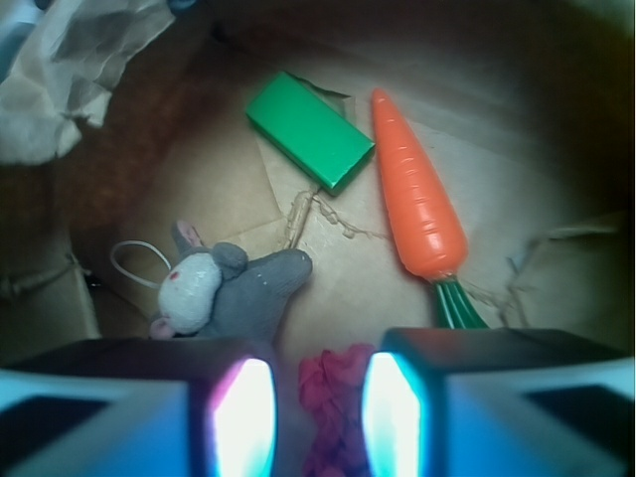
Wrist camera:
[request] In this picture, how far from the camera is point column 244, row 222?
[reply] 0.178 m
[request] distance camera point column 334, row 32
[reply] 0.185 m
[request] Quick one: depth of point column 348, row 43?
[reply] 0.184 m
[request] Give me the depth of point column 503, row 140.
[reply] 0.173 m
[request] Not the pixel distance, the real one: how far is point column 530, row 275 from point column 244, row 222?
[reply] 0.153 m
